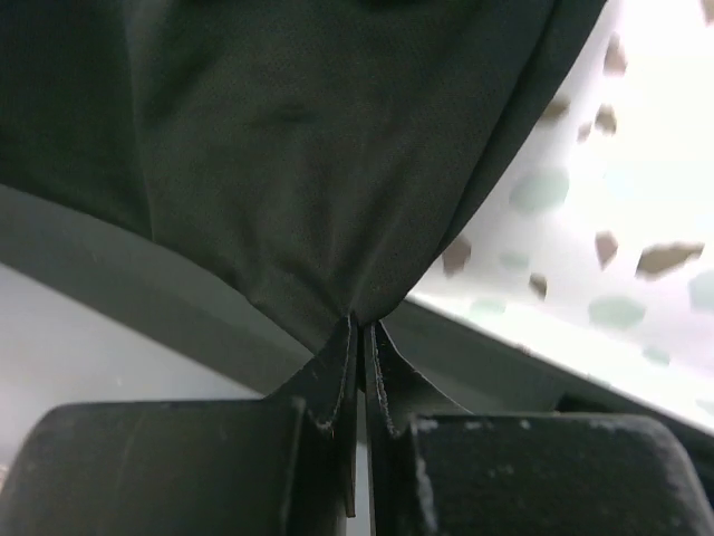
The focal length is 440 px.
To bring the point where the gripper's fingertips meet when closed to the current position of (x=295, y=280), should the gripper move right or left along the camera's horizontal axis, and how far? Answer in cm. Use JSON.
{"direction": "left", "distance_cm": 2.8}

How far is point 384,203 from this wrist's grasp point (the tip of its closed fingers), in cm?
4.3

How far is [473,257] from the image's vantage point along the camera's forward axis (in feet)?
0.58

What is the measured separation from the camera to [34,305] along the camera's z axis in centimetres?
30.7

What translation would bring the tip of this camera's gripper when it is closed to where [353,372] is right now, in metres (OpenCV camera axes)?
(-0.001, 0.004, -0.051)

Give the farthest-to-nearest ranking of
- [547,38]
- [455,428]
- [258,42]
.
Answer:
[258,42], [547,38], [455,428]

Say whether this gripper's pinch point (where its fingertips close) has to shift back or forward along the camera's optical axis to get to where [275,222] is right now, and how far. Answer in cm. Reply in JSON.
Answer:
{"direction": "forward", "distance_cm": 2.6}

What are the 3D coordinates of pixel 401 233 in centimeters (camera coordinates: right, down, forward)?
(1.2, -1.3, 14.5)

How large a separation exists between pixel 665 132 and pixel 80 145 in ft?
0.74

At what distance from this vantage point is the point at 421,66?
0.14 metres

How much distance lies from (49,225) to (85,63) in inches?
4.56

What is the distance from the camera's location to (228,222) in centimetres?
18.5

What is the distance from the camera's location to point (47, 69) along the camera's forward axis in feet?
0.58

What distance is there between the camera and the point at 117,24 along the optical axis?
16.6 cm

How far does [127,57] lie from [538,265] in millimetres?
179

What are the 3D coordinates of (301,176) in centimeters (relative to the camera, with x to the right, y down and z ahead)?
(-2.4, -3.7, 16.6)

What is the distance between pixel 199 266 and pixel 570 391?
18.9cm

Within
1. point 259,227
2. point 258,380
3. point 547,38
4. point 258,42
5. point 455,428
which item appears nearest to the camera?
point 455,428

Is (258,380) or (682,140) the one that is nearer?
(682,140)

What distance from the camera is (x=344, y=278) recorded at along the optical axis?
167 millimetres

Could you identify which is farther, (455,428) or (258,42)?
(258,42)

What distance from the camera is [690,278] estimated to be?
15.2 centimetres

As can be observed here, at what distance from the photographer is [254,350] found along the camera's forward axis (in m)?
0.25

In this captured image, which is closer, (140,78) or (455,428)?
(455,428)

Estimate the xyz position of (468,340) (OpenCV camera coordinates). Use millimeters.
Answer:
(46, 29, 198)

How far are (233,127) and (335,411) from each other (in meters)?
0.13
